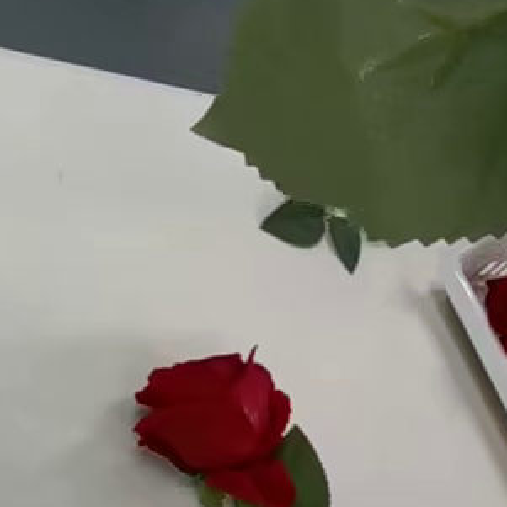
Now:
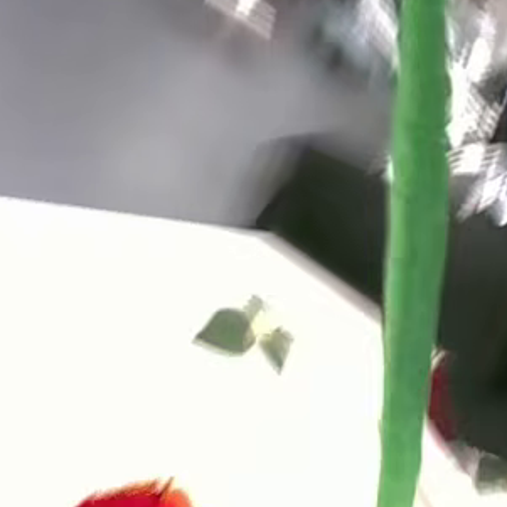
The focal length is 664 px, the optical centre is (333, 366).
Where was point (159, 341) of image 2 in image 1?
[226, 226]
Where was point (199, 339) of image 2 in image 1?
[266, 227]
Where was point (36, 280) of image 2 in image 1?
[104, 154]
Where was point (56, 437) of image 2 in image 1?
[123, 318]
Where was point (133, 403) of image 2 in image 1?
[200, 289]
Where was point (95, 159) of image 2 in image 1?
[158, 33]
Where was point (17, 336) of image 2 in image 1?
[85, 211]
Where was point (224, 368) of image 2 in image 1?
[291, 259]
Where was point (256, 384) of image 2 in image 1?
[323, 279]
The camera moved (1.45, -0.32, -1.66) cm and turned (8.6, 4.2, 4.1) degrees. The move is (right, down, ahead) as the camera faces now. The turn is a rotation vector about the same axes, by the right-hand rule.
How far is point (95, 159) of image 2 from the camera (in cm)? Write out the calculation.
Same point in image 1: (158, 33)
Lens distortion: small
With the camera's turn undone = (158, 33) rotated by (-8.6, -4.2, -4.1) degrees = (98, 158)
Shift in x = 98 - 95 = 3 px, too small to triangulate
Depth ~ 206.0 cm
